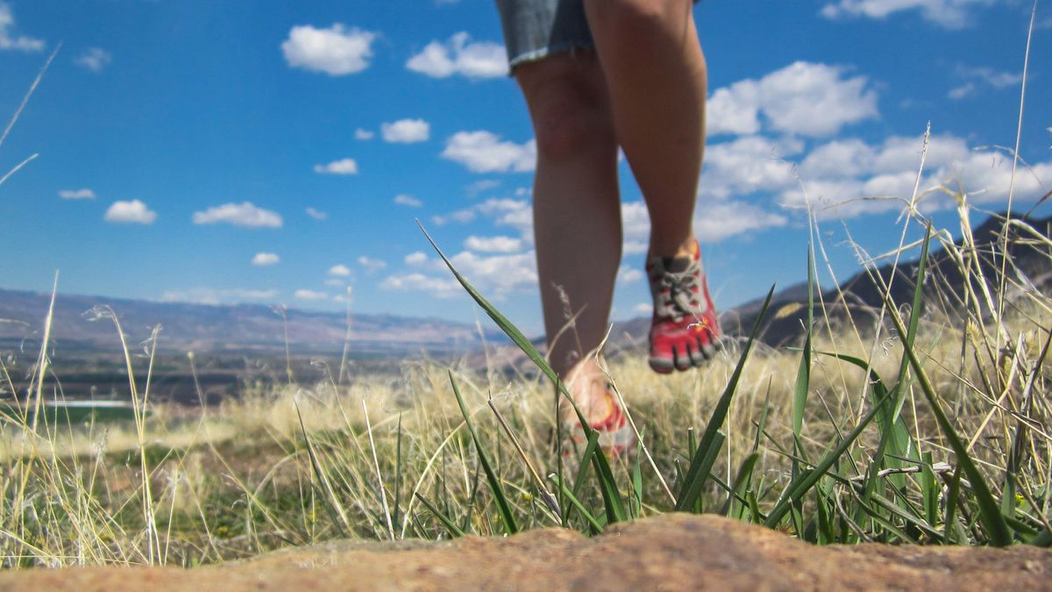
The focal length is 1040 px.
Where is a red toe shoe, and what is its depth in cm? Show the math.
Pixel: (680, 313)
Edges: (678, 257), (683, 368)
Size in pixels = √((683 - 678)² + (368 - 257)²) = 111 px
Real size ≈ 14.1 cm
Distance from the camera = focal length × real size / size in pixels = 1040 × 14.1 / 111 = 132.1 cm
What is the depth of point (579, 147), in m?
1.295
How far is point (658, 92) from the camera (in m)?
1.098
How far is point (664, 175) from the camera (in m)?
1.208
